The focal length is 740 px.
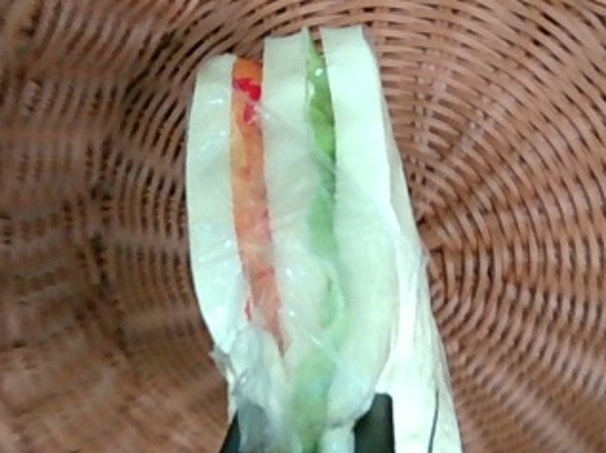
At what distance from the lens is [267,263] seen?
157 millimetres

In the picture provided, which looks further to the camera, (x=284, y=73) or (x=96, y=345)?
(x=96, y=345)

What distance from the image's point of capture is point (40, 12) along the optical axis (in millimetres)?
232

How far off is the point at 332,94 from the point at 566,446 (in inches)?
6.66

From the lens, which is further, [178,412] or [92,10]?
[178,412]

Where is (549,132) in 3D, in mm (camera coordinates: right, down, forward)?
(85, -32, 245)

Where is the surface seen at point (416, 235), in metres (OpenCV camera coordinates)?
(0.027, 0.002, 0.172)

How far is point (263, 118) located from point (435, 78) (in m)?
0.10

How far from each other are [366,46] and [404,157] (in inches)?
3.12

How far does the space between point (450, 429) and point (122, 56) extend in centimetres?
17.4

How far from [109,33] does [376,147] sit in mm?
123

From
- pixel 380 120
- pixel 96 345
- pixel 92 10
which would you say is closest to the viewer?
pixel 380 120

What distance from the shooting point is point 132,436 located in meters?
0.29

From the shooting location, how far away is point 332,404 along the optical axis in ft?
0.47

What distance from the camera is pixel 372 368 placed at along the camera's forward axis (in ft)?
0.48

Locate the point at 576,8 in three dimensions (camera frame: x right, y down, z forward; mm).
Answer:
(92, -73, 237)

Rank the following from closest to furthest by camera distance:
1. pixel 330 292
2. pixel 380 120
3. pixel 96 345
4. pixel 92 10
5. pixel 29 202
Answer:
pixel 330 292
pixel 380 120
pixel 92 10
pixel 29 202
pixel 96 345

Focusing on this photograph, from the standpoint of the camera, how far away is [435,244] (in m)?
0.26

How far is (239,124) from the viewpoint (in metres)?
0.17

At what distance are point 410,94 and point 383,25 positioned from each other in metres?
0.03

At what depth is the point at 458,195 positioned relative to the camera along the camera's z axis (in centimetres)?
25.9

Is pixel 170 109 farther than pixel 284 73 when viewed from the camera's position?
Yes

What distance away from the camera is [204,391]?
29.0 cm
